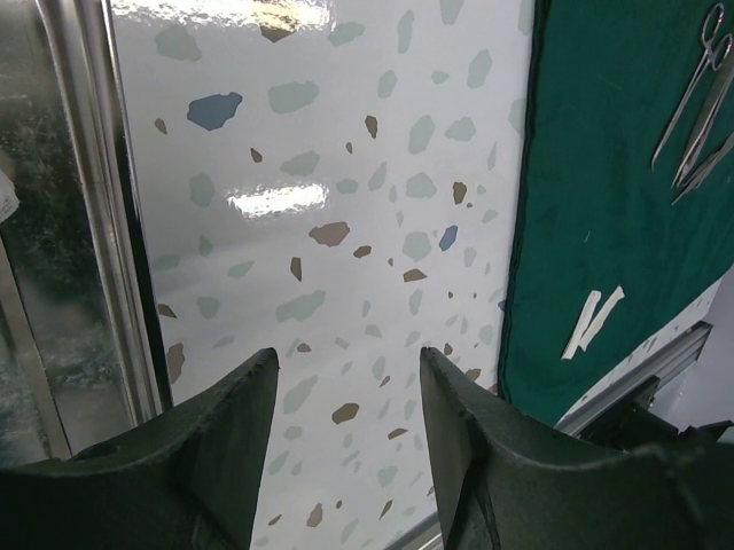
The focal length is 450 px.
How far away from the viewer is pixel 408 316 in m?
0.261

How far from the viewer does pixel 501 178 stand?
10.30 inches

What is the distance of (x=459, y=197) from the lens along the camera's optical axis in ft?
0.806

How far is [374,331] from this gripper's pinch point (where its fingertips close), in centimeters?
10.0

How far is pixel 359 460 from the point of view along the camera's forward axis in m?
0.288

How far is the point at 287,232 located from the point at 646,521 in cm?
16.8

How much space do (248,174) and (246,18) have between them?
0.052 m

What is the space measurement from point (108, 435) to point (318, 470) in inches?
5.03

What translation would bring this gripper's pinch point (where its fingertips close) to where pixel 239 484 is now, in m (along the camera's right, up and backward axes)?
(-0.022, -0.022, 0.048)

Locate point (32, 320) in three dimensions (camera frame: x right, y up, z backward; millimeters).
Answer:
(-111, -13, -143)

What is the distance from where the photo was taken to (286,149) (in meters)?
0.174

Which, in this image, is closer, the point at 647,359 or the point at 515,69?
the point at 515,69

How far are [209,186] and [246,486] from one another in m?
0.104

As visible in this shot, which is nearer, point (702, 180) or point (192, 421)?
point (192, 421)

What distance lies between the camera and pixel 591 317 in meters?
0.421

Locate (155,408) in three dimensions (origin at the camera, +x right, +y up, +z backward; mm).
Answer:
(-90, -53, -183)

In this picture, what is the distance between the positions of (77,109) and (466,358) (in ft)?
0.868

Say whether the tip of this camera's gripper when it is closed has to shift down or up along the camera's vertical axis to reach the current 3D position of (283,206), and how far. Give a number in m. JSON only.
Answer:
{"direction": "up", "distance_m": 0.054}

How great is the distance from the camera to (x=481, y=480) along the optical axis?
0.239 feet

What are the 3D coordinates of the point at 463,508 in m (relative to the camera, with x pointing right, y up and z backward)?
(0.017, -0.044, -0.086)

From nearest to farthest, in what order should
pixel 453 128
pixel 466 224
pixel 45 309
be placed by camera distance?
pixel 45 309
pixel 453 128
pixel 466 224

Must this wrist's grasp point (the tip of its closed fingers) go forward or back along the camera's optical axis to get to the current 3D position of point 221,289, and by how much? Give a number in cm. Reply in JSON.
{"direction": "forward", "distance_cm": 3.3}

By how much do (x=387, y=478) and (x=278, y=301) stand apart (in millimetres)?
185

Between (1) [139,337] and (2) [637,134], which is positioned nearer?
(1) [139,337]

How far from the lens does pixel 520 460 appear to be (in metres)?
0.059

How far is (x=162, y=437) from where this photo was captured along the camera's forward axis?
0.257 ft

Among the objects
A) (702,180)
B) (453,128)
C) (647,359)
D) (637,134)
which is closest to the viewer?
(453,128)
